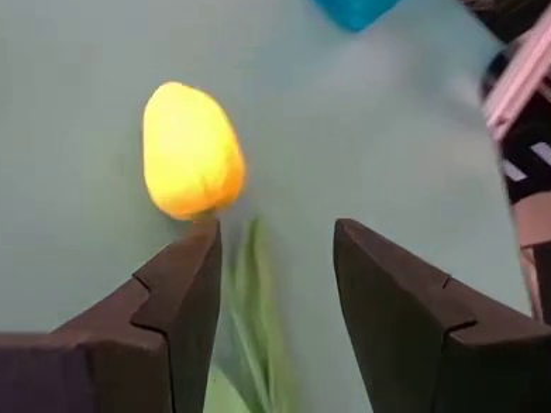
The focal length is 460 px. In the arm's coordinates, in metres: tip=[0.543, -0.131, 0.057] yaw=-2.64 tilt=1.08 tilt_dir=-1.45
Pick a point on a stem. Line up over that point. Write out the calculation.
Stem: pixel (247, 315)
Going straight down, the gripper lands at: (173, 305)
Error right in the image ≈ 0.028 m
Error up in the image ≈ 0.001 m
Image right, in the arm's axes = (cos(yaw), sin(yaw)) = (cos(-2.64), sin(-2.64)) = (-0.877, -0.481)
Image up, in the arm's axes = (-sin(yaw), cos(yaw)) = (0.481, -0.877)
Move = error right × image right + error up × image up = 0.028 × (-0.877, -0.481) + 0.001 × (0.481, -0.877) = (-0.024, -0.014) m
New position = tip + move = (0.543, -0.131) + (-0.024, -0.014) = (0.519, -0.145) m
Distance to move = √((-0.024)² + (-0.014)²) = 0.028 m
Already lined up (within 0.02 m)? 0.028 ≥ 0.02, so no
